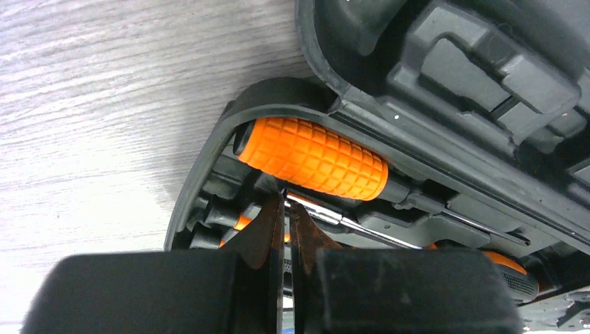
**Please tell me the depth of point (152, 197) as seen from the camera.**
The camera is 18.7 cm from point (152, 197).

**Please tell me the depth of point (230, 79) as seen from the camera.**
The camera is 12.6 cm from point (230, 79).

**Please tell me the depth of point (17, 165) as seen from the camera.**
The camera is 16.6 cm from point (17, 165).

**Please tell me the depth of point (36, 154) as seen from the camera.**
The camera is 15.9 cm from point (36, 154).

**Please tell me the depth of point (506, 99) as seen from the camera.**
The camera is 11.0 cm from point (506, 99).

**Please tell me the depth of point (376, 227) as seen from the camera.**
The camera is 16.3 cm from point (376, 227).

